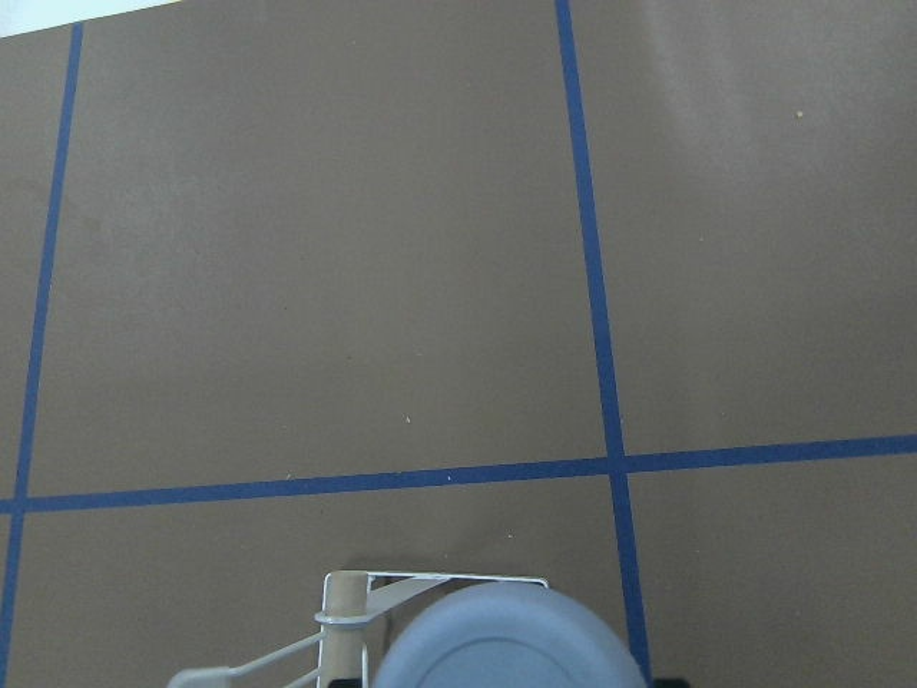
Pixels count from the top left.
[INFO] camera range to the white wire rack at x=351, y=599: 22.9 cm
